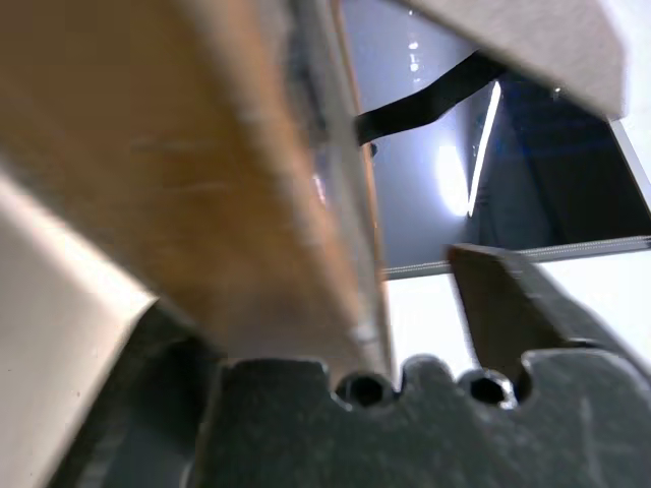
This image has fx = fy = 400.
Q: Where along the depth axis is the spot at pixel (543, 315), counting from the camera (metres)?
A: Around 0.069 meters.
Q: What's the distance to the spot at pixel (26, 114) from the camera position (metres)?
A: Around 0.047 meters.
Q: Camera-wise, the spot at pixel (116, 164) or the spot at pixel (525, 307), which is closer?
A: The spot at pixel (116, 164).
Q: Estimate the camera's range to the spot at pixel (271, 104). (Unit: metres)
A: Around 0.049 meters.
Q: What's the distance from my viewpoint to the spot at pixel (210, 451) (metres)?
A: Around 0.049 meters.
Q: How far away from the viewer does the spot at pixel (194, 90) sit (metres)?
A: Around 0.045 meters.
